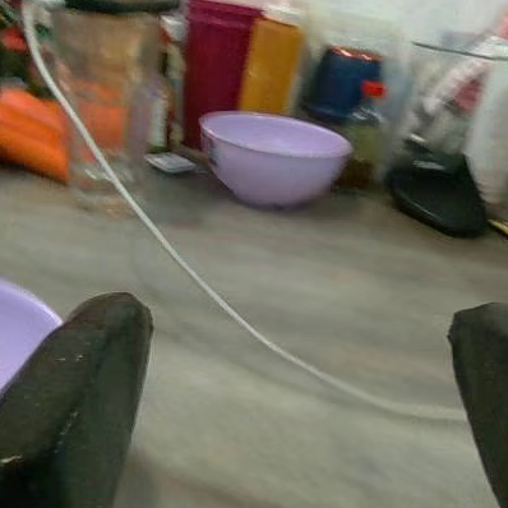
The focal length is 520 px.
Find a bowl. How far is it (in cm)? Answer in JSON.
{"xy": [278, 161], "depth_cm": 43.7}
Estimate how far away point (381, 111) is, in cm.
54.0
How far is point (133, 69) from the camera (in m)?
0.37
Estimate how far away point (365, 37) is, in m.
0.53
